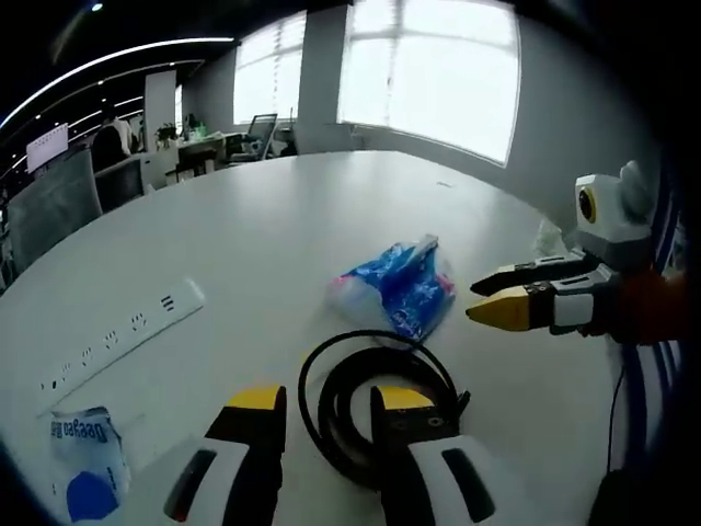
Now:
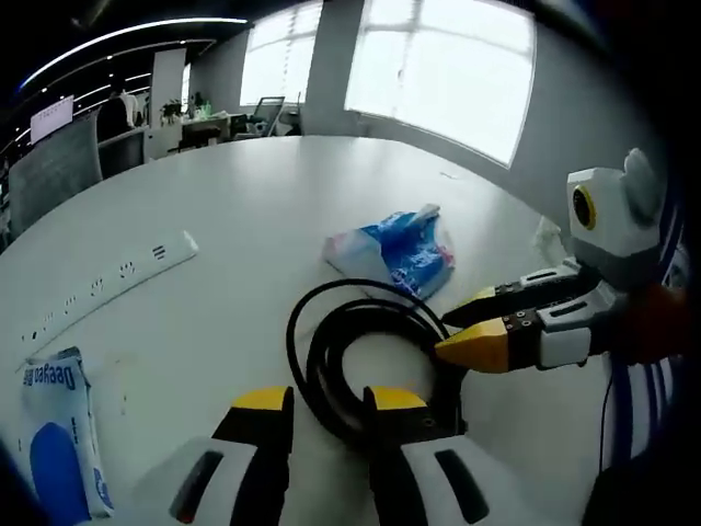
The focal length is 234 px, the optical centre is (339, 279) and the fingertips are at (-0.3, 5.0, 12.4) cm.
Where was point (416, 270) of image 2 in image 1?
[417, 309]
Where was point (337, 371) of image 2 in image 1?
[346, 418]
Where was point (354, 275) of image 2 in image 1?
[357, 324]
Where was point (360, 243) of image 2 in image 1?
[361, 290]
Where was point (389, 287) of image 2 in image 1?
[391, 334]
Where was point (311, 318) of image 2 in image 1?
[320, 368]
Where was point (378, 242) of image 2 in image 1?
[377, 290]
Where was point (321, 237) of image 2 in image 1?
[322, 277]
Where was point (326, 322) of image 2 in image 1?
[335, 372]
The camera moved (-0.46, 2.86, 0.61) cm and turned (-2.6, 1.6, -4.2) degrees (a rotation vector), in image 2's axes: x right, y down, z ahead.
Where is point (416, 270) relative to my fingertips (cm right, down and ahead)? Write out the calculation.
Same point in image 1: (417, 309)
Lens distortion: too large to triangulate
Depth by eye ≈ 19.5 cm
Right of the camera ≈ 6.7 cm
Down from the camera ≈ -0.8 cm
Offset = (right, down, depth) − fingertips = (6.7, -0.8, 19.5) − (-0.3, 5.0, 12.4) = (7.0, -5.8, 7.1) cm
Is that point where the fingertips would close? no
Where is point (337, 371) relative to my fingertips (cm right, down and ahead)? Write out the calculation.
Same point in image 1: (346, 418)
Lens distortion: too large to triangulate
Depth by eye ≈ 14.1 cm
Right of the camera ≈ -0.1 cm
Down from the camera ≈ 5.9 cm
Offset = (right, down, depth) − fingertips = (-0.1, 5.9, 14.1) − (-0.3, 5.0, 12.4) = (0.2, 0.9, 1.7) cm
Is that point where the fingertips would close? no
